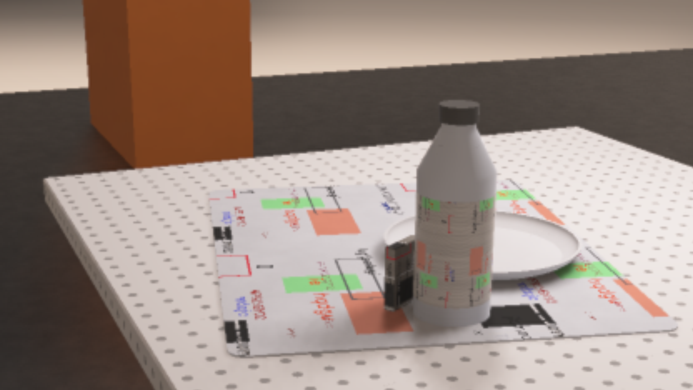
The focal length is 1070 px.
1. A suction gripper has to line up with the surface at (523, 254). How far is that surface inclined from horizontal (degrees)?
Approx. 0°
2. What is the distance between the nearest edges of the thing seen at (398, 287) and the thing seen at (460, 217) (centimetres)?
Approx. 0.5 centimetres
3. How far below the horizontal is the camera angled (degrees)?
Approx. 16°
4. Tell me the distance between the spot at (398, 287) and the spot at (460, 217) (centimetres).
Approx. 8.7 centimetres
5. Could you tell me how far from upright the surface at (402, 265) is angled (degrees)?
Approx. 0°
